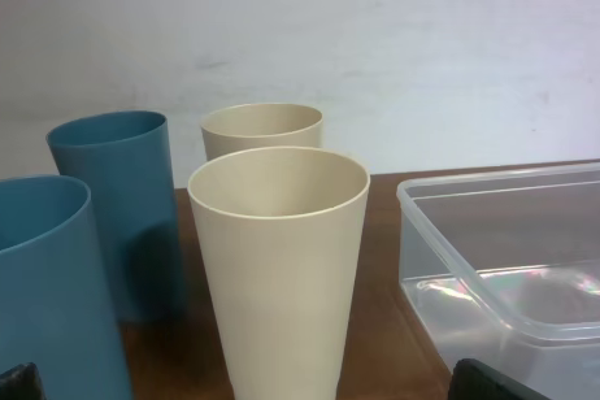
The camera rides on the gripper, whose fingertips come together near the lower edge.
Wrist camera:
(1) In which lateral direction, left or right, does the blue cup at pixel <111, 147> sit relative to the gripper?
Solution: left
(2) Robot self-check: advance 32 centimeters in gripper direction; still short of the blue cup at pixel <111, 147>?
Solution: No.
